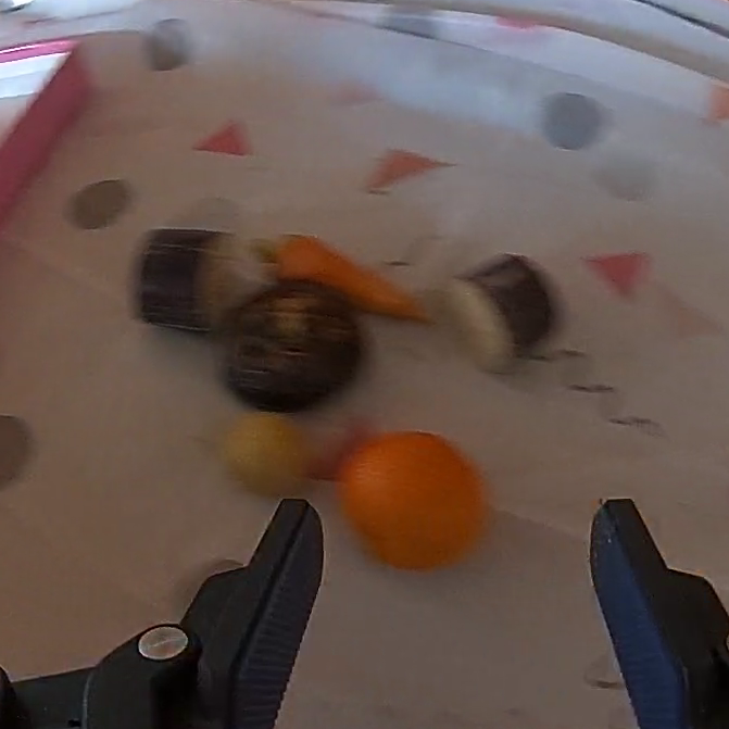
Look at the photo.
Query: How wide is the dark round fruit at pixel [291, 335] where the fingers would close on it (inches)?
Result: 1.7 in wide.
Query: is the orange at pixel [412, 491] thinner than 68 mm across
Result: Yes
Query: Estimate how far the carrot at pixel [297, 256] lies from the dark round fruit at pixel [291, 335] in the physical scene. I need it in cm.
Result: They're about 3.6 cm apart.
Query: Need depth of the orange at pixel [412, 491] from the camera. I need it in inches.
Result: Looks like 6.7 in.
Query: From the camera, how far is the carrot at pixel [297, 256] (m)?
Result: 0.227 m.
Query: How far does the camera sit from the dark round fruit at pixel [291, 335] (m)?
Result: Its depth is about 0.204 m.
